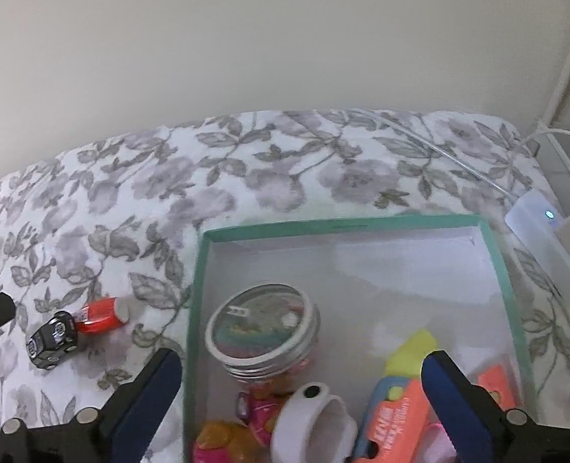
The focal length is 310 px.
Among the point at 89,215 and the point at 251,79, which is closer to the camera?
the point at 89,215

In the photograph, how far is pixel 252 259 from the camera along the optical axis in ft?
0.809

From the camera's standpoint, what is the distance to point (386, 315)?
0.208m

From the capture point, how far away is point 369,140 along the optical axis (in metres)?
0.323

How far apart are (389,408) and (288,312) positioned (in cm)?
8.4

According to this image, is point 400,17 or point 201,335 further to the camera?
point 400,17

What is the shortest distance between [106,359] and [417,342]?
241mm

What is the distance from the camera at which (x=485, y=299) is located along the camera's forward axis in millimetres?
204

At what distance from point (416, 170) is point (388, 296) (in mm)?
144

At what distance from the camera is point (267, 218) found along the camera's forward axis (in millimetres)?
272

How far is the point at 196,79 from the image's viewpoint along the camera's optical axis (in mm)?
353

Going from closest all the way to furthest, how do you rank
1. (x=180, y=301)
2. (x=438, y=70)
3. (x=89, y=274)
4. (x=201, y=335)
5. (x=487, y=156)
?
(x=201, y=335), (x=180, y=301), (x=89, y=274), (x=487, y=156), (x=438, y=70)

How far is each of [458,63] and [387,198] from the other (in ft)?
0.763

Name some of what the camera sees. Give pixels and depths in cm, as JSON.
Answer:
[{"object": "green-rimmed box", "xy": [199, 311], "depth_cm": 20.6}]

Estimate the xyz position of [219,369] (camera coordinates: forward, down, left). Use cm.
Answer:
(19.9, 9.6, 4.8)

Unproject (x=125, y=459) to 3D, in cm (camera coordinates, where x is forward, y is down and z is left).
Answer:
(5.8, 5.9, 4.4)

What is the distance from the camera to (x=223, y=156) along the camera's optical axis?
1.083ft

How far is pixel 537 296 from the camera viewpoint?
0.199 meters
